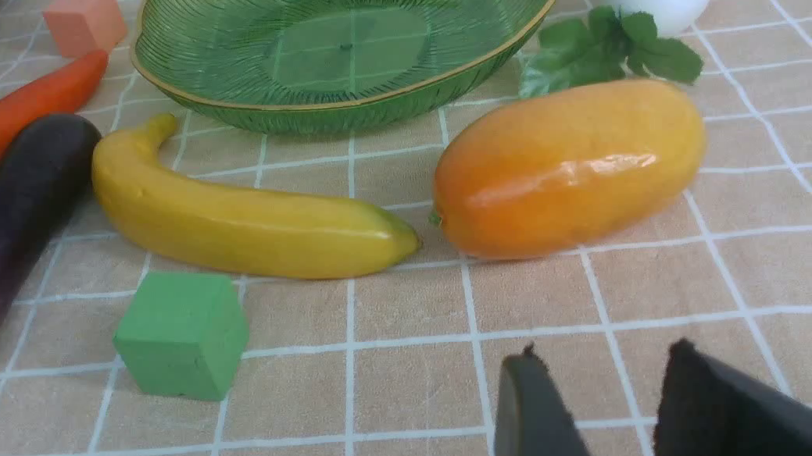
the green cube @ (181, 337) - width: 51mm.
